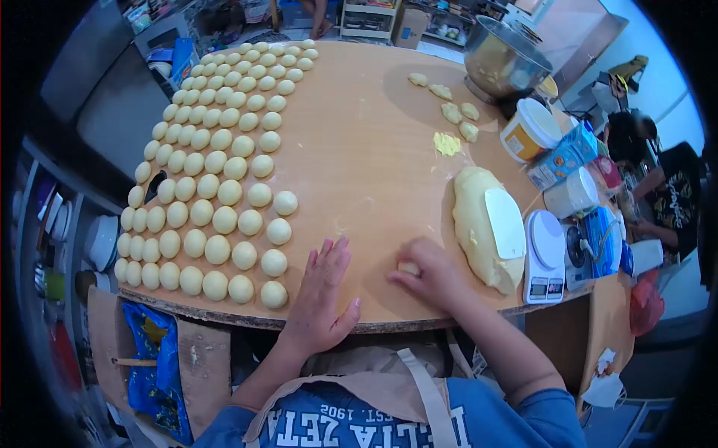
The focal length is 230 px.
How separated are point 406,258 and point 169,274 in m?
0.384

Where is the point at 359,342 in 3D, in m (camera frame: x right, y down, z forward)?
(-0.008, 0.198, 0.381)

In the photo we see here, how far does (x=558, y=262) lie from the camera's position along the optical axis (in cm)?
36.5

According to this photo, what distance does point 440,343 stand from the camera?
39.5 centimetres

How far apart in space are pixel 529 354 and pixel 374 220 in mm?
328

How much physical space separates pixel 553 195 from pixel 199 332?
79.9 cm

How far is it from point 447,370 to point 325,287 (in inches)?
9.91

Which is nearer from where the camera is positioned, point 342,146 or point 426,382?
point 426,382

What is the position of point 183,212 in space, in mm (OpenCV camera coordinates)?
(-317, -35, 312)

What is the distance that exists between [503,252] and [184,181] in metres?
0.560

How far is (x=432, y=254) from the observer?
29.4cm

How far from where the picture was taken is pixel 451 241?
36.8cm

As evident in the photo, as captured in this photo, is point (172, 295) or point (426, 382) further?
point (172, 295)

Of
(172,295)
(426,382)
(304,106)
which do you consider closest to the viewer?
(426,382)

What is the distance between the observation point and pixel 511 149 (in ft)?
1.458

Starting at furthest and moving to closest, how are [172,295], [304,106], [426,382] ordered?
[304,106] → [172,295] → [426,382]

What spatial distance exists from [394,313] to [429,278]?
0.259 feet

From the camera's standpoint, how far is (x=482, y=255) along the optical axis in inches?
13.04

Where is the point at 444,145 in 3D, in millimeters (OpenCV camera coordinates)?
(164, -178, 426)

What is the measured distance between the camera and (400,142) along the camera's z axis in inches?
16.28

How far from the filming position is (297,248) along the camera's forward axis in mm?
336

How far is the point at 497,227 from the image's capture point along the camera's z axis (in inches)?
12.81
